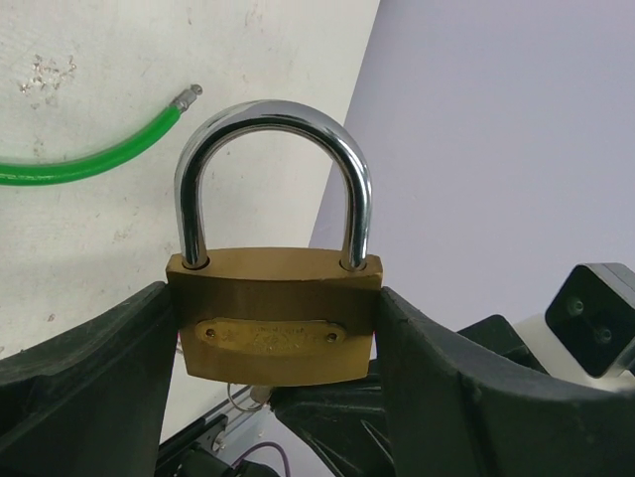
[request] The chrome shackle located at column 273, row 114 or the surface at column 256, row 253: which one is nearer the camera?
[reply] chrome shackle located at column 273, row 114
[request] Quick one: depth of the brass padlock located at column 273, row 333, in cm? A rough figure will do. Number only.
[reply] 13
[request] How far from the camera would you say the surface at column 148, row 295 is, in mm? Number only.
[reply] 124
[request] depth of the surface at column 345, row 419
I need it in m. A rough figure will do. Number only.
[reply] 0.17
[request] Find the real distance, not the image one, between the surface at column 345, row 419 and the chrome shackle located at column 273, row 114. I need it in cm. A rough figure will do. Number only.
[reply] 12
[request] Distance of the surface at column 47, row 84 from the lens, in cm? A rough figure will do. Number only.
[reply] 23
